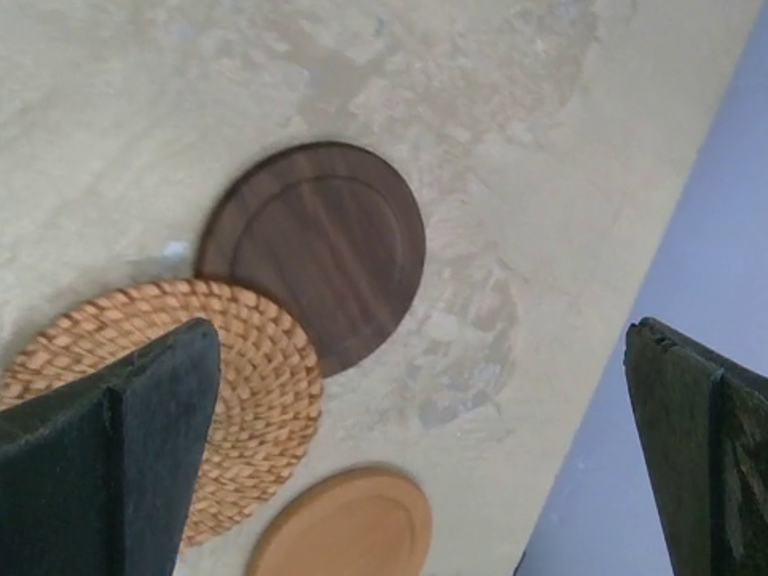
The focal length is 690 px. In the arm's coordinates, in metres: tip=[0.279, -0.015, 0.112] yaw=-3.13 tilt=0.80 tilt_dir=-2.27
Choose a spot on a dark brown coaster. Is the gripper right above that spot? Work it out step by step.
Dark brown coaster: pixel (314, 232)
Spot straight below the gripper: (254, 223)
Offset right in the picture ≈ 0.022 m
Offset up in the picture ≈ -0.007 m
Picture right, in the arm's axes = (cos(yaw), sin(yaw)) = (cos(-3.13), sin(-3.13)) = (-1.000, -0.012)
Picture up, in the arm's axes = (-sin(yaw), cos(yaw)) = (0.012, -1.000)
Move = offset right × picture right + offset up × picture up = 0.022 × (-1.000, -0.012) + (-0.007) × (0.012, -1.000) = (-0.022, 0.007) m
Target = tip + move = (0.279, -0.015) + (-0.022, 0.007) = (0.257, -0.008) m
Length of the move = √((-0.022)² + 0.007²) = 0.023 m
Lined up (within 0.02 m)? 0.023 ≥ 0.02, so no
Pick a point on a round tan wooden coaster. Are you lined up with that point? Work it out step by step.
Round tan wooden coaster: pixel (338, 557)
Spot straight below the gripper: (254, 223)
Offset right in the picture ≈ 0.026 m
Offset up in the picture ≈ -0.155 m
Picture right, in the arm's axes = (cos(yaw), sin(yaw)) = (cos(-3.13), sin(-3.13)) = (-1.000, -0.012)
Picture up, in the arm's axes = (-sin(yaw), cos(yaw)) = (0.012, -1.000)
Move = offset right × picture right + offset up × picture up = 0.026 × (-1.000, -0.012) + (-0.155) × (0.012, -1.000) = (-0.028, 0.155) m
Target = tip + move = (0.279, -0.015) + (-0.028, 0.155) = (0.251, 0.140) m
Length of the move = √((-0.028)² + 0.155²) = 0.158 m
Lined up (within 0.02 m)? 0.158 ≥ 0.02, so no
